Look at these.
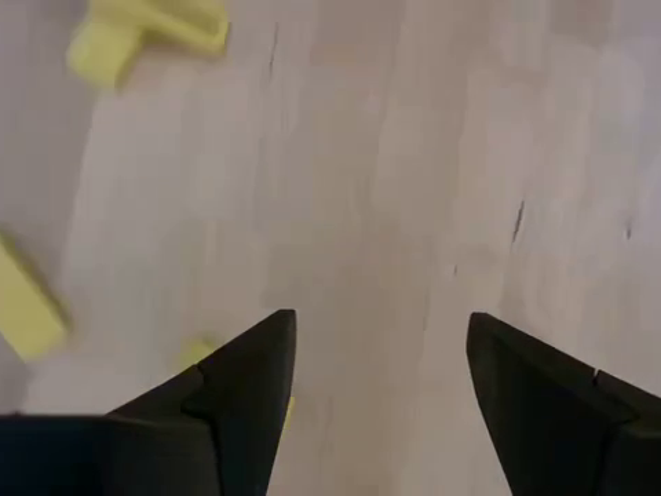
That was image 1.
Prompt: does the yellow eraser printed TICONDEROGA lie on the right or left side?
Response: Left.

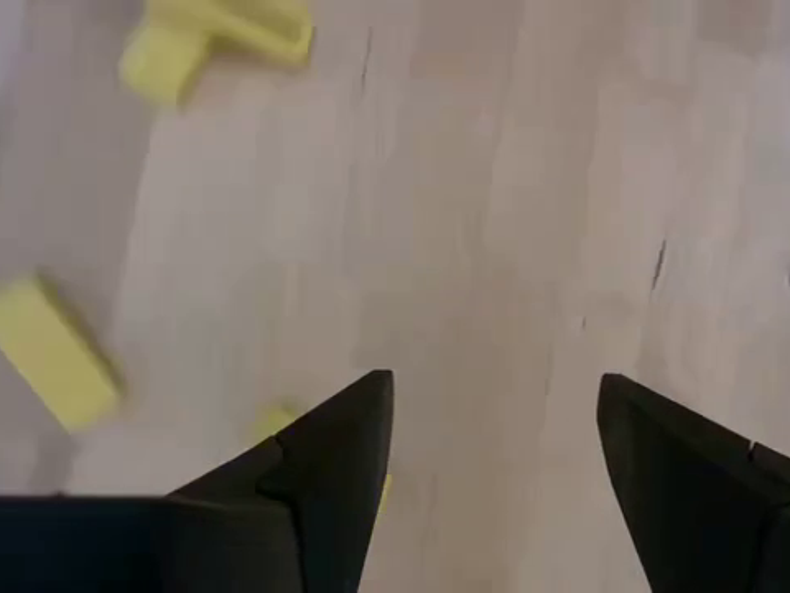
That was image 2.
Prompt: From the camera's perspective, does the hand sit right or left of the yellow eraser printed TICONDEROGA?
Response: Right.

